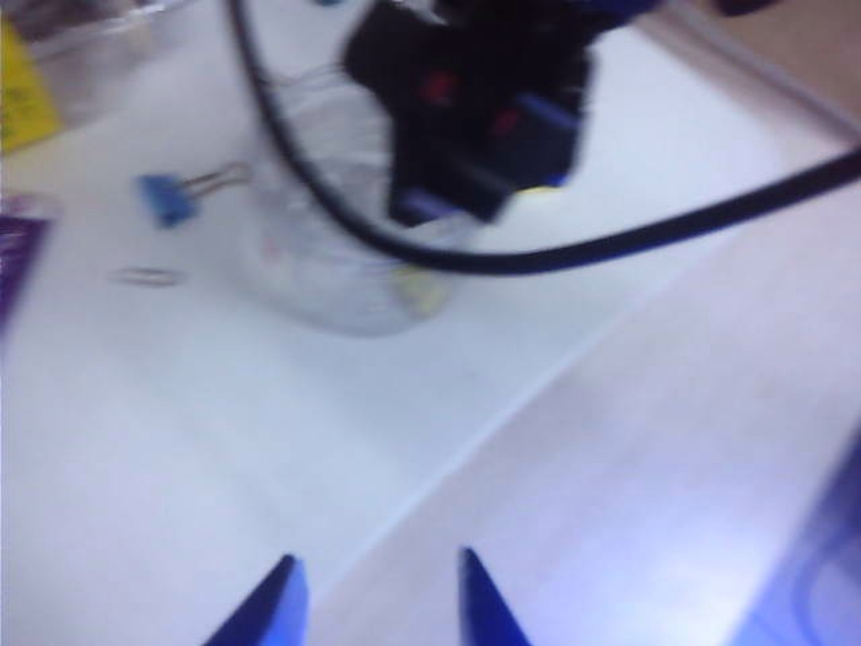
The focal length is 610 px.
Compared with the jaws, the box at column 338, row 257 is off to the left.
Only counting the approach direction, the box at column 338, row 257 is forward of the fingertip plane by 208 millimeters.
